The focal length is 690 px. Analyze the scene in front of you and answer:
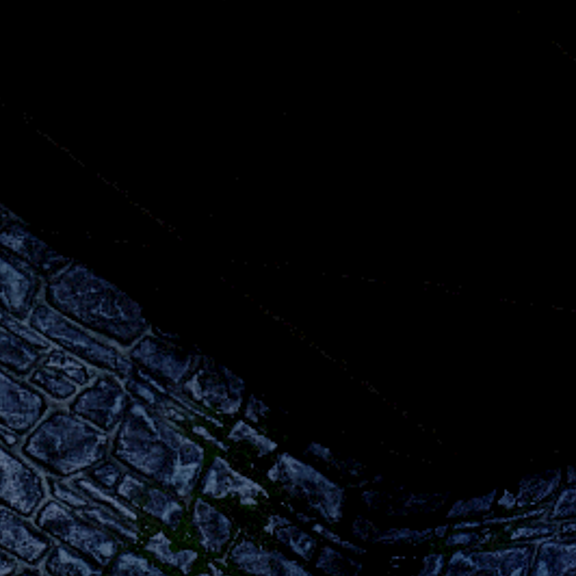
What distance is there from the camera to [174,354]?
21.1 feet

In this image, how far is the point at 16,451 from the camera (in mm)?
5370

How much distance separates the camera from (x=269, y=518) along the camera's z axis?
619cm

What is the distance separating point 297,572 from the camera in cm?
607

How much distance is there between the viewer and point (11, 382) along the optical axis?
5595mm

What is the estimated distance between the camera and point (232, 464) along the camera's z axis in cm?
624

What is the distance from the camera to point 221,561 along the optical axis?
5808 millimetres

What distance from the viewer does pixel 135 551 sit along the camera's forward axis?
549 cm
